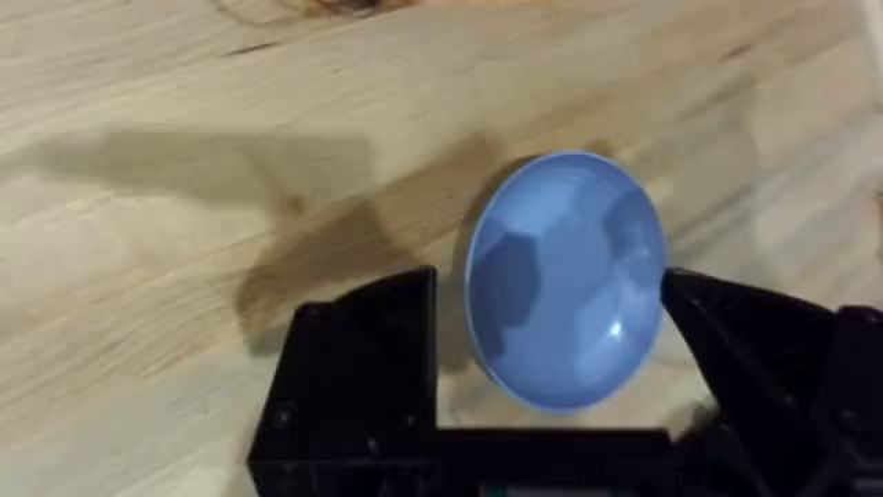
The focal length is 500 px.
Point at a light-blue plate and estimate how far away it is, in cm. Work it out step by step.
Pixel: (566, 261)
Edges: (565, 152), (565, 409)
Apparent span = 409 - 152 = 257 px
Actual span ≈ 17.5 cm
Distance = focal length * actual span / apparent span = 500 * 17.5 / 257 = 34.0 cm
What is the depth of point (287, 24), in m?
0.274
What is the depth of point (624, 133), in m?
0.386
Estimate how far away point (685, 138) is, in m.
0.416
